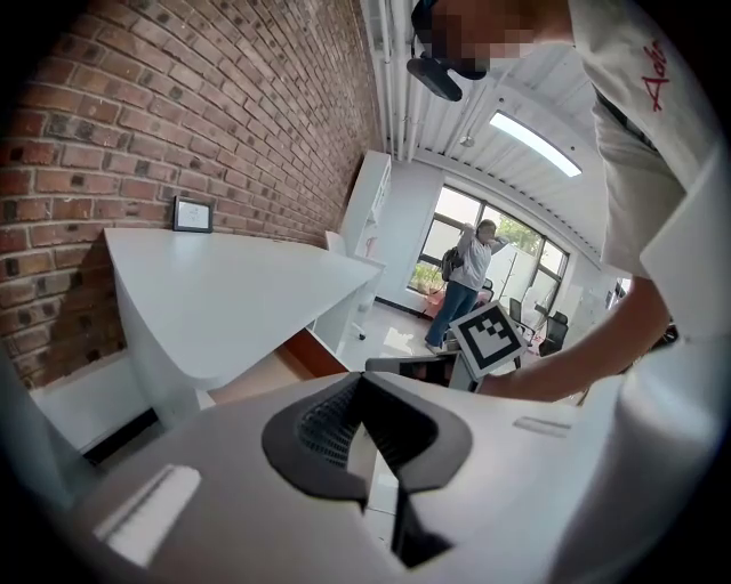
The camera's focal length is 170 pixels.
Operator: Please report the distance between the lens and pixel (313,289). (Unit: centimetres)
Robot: around 34.9 centimetres
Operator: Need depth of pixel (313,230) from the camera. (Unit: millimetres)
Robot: around 1400 millimetres
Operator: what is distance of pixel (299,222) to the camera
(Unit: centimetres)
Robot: around 115.8 centimetres
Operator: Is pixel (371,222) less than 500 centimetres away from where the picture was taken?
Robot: yes
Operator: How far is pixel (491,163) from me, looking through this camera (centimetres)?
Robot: around 209.6 centimetres
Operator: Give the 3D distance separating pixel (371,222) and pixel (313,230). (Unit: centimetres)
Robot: around 125.1 centimetres
